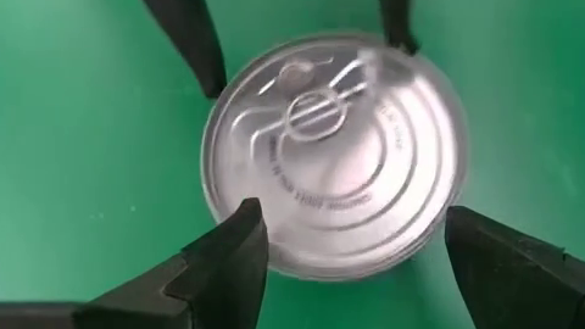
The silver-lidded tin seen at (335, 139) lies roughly 3.3 cm from the fingertips.
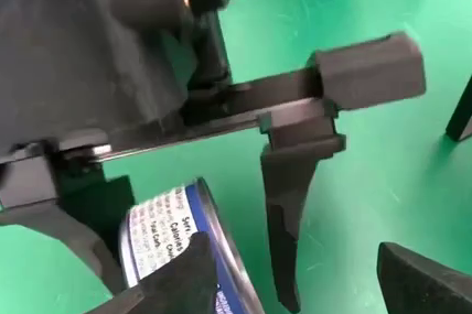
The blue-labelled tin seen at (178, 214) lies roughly 4.9 cm from the fingertips.
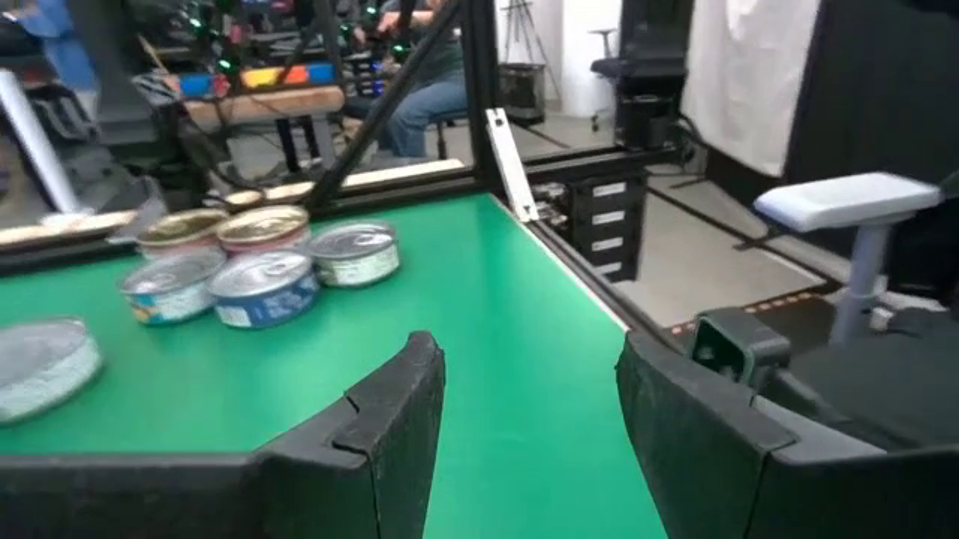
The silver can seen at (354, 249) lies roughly 34.9 cm from the fingertips.
